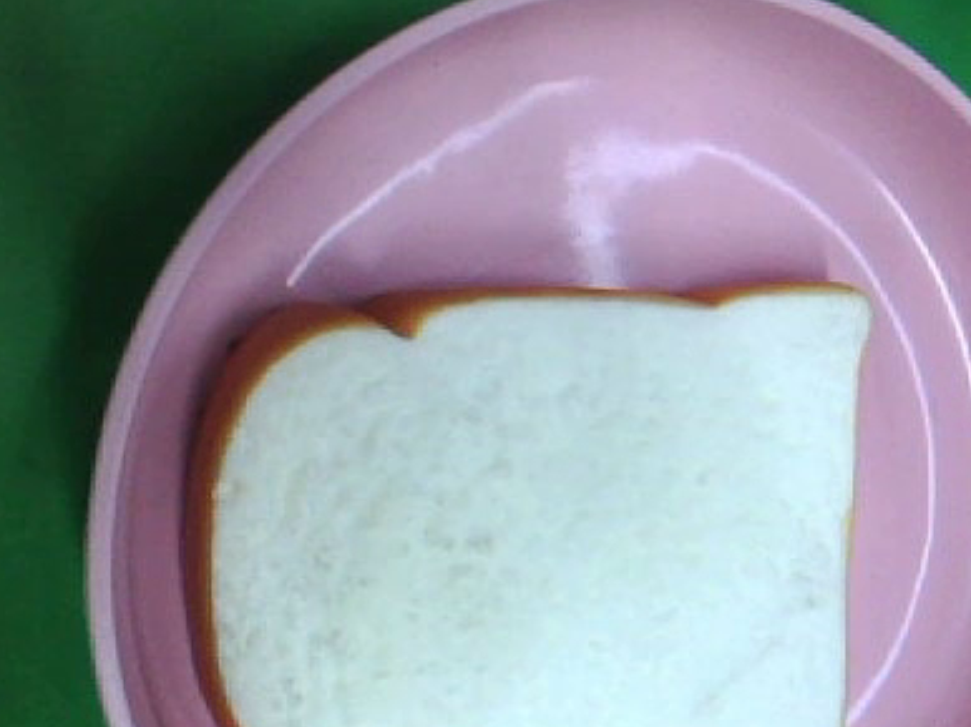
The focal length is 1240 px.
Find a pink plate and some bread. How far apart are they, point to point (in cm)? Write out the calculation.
Pink plate: at (670, 129), depth ≈ 24.0 cm
Bread: at (519, 534), depth ≈ 22.3 cm
Difference across the image ≈ 8.3 cm
Depth difference = 24.0 − 22.3 = 1.7 cm
Distance = √(difference across the image² + depth difference²) = √(8.3² + 1.7²) = 8.5 cm
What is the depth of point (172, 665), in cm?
20.9
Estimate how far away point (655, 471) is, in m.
0.231
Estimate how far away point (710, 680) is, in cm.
24.5
